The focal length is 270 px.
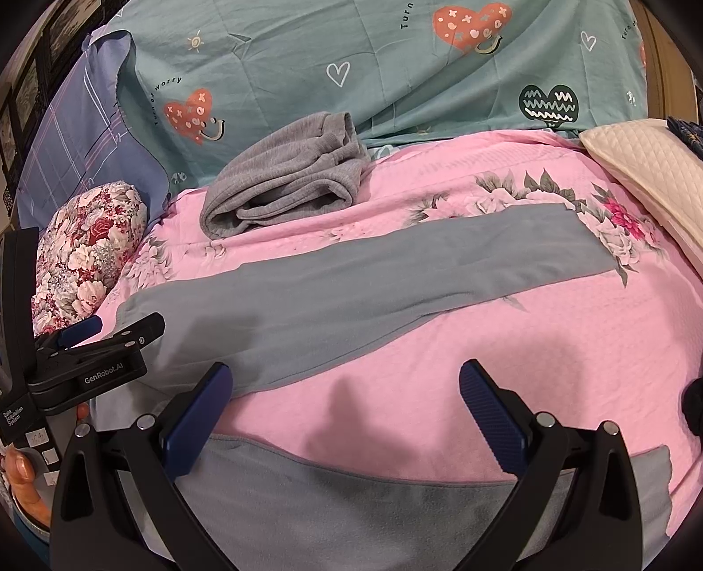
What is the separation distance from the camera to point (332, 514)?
4.50 inches

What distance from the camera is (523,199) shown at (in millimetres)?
271

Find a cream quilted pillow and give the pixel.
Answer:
(648, 174)

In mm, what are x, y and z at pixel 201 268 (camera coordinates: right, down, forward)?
(-213, -24, 345)

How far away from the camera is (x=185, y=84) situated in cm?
37.4

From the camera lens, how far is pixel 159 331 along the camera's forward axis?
0.17 metres

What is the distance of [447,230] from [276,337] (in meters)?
0.20

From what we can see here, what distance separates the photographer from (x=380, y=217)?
306mm

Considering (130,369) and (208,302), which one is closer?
(130,369)

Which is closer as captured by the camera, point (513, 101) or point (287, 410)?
point (287, 410)

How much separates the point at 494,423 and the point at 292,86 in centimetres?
54.4

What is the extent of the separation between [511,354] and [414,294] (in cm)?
9.2

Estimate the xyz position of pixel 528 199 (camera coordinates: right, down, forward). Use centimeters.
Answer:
(21.6, -10.4, 26.8)

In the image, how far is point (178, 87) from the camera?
14.75 inches

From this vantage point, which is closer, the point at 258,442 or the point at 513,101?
the point at 258,442

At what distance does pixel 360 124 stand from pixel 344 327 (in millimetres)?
384

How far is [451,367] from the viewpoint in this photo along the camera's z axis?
16.9 cm

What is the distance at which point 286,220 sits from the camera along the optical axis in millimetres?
325
